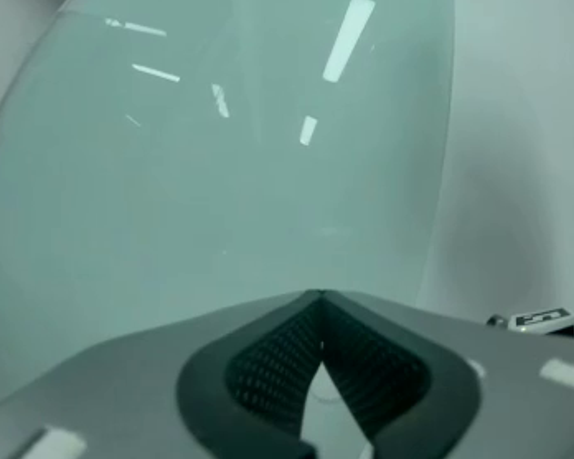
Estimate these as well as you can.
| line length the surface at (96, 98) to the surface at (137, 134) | 14.5 centimetres |
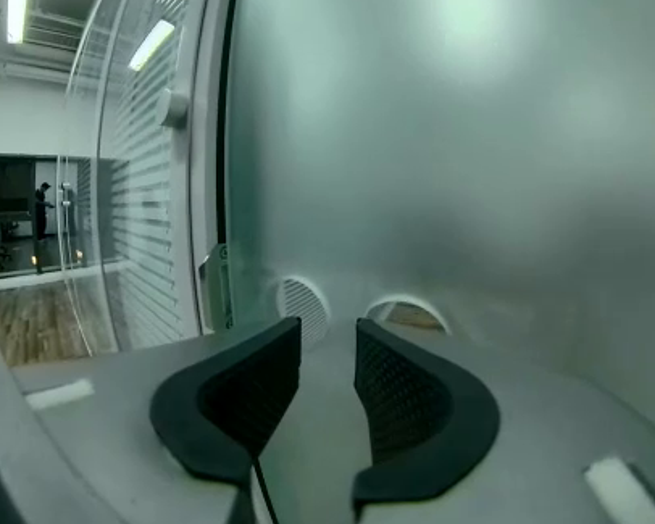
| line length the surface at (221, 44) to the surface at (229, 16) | 3.2 centimetres |
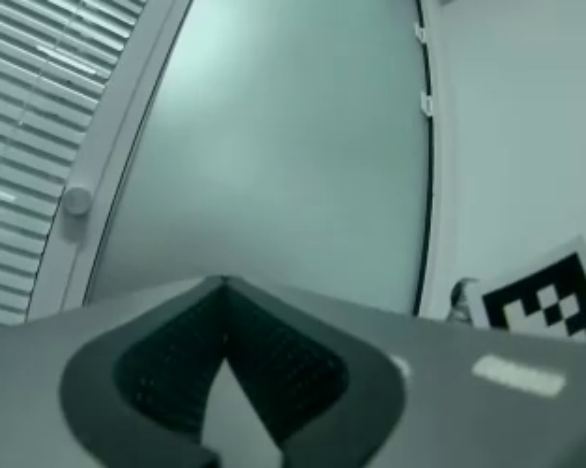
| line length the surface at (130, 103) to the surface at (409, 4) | 102.0 centimetres |
